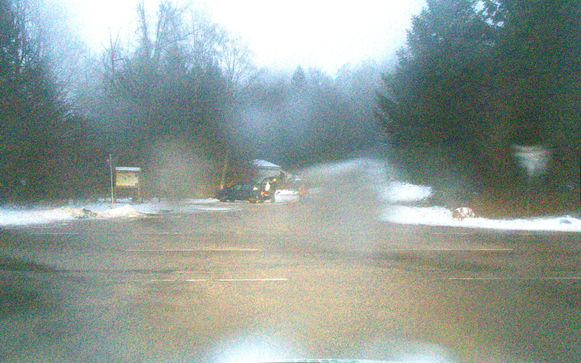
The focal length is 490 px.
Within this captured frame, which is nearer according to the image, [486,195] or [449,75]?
[486,195]

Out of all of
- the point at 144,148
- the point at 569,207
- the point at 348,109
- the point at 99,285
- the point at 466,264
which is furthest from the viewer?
the point at 348,109

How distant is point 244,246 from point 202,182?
3145 cm

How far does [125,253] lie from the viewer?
1020cm

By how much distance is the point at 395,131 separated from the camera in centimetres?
3855

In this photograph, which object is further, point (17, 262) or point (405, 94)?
point (405, 94)

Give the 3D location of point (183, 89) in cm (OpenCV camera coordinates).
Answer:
(-748, -570, 3281)

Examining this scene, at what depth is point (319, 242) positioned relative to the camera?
1209 centimetres

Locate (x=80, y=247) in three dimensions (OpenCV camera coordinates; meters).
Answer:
(-4.80, 1.46, 10.92)

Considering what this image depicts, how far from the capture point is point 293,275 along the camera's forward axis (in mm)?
8144

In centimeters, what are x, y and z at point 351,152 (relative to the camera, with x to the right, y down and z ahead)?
(776, -350, 6774)

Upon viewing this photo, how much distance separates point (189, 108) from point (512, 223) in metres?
25.5

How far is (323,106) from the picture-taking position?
6844 cm

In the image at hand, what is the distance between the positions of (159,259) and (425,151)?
2742 centimetres

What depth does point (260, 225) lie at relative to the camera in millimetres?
17080

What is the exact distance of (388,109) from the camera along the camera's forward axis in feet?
125

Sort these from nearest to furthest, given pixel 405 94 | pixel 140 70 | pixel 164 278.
1. pixel 164 278
2. pixel 140 70
3. pixel 405 94

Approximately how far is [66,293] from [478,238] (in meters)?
11.0

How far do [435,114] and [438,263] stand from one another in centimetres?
2600

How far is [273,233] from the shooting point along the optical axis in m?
14.4

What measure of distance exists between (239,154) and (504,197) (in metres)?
25.8

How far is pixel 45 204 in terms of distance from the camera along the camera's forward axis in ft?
82.0
